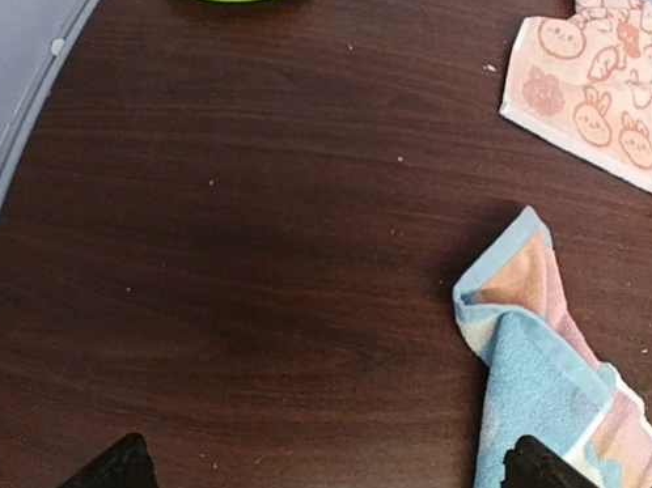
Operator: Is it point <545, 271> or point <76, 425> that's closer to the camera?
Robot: The closer one is point <76, 425>.
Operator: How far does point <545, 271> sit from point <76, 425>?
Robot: Estimated: 30.4cm.
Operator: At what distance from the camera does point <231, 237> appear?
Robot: The depth is 26.7cm.
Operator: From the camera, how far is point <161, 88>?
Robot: Maybe 29.9cm.
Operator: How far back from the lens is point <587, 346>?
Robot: Looks like 25.0cm.
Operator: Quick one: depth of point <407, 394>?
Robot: The camera is 24.8cm from point <407, 394>.
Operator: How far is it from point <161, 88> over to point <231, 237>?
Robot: About 13.3cm, straight-line.
